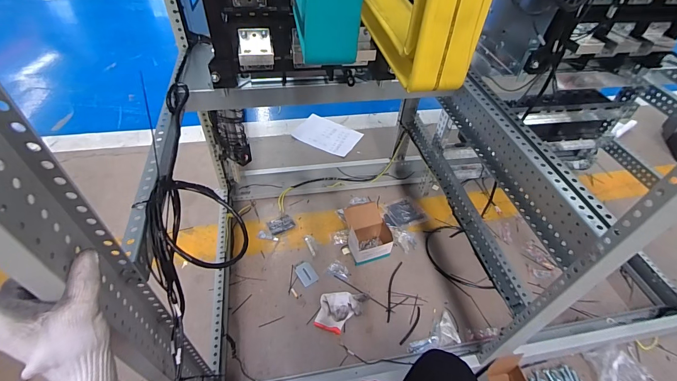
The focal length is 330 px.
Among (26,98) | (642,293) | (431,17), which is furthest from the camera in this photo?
(26,98)

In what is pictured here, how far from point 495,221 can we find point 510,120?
2.331ft

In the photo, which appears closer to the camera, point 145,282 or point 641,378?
point 145,282

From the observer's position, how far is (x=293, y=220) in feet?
4.021

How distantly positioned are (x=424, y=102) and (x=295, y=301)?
0.812 meters

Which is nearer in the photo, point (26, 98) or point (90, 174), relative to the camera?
point (90, 174)

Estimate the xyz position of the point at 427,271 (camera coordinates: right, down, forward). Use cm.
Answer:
(30.3, 27.5, 112.3)

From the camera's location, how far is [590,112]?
112.0cm

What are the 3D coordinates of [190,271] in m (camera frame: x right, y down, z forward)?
(-0.453, 0.248, 1.013)

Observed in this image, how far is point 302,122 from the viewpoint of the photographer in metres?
1.644

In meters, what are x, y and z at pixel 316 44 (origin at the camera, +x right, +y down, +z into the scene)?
(-0.024, -0.159, 0.362)

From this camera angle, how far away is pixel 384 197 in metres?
1.347

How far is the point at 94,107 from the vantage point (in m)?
1.605

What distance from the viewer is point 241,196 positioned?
128.6cm

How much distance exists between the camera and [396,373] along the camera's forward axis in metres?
0.831

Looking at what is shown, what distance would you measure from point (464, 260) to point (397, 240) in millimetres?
243

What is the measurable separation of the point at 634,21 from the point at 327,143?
1094 millimetres

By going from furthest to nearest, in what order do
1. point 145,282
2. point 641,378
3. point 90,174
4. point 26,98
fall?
point 26,98, point 90,174, point 641,378, point 145,282

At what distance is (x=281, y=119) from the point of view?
1662 mm

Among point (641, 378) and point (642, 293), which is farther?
point (642, 293)

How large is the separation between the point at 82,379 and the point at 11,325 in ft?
0.248

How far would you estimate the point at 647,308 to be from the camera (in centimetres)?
111.4

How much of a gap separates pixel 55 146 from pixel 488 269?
1.666 meters
